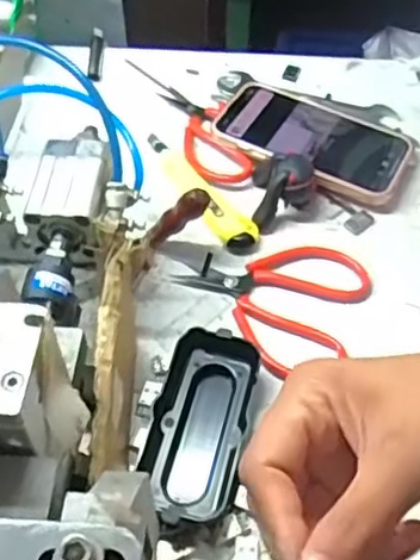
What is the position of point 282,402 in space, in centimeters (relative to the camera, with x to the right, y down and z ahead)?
(2.7, 4.4, 27.2)

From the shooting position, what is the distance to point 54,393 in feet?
0.911

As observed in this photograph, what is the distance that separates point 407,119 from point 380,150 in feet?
0.206

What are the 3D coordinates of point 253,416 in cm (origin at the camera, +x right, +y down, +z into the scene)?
(2.7, 8.2, 44.9)

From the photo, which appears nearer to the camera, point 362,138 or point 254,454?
point 254,454

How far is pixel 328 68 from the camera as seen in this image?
0.628 meters

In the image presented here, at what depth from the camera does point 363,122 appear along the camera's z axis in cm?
57.6

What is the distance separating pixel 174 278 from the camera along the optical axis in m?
0.498

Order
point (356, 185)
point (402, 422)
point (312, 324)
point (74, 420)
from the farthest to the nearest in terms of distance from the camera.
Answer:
point (356, 185)
point (312, 324)
point (74, 420)
point (402, 422)

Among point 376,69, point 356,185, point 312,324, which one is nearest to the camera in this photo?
point 312,324

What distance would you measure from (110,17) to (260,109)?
52.37 inches

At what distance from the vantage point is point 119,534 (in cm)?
19.8

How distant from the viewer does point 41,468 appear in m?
0.259

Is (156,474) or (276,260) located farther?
(276,260)

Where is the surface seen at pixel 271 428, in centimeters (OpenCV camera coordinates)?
(2.2, 5.3, 26.6)

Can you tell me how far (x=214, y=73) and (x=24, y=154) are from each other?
18.1 centimetres

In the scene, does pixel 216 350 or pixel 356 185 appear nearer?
pixel 216 350

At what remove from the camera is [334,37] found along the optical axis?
1.144 m

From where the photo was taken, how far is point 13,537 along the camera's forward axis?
198 mm

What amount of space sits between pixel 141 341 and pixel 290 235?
0.131 metres

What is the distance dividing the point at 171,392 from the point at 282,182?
170 millimetres

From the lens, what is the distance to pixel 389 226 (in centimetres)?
52.3

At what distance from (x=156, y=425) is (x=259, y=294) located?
0.374 feet
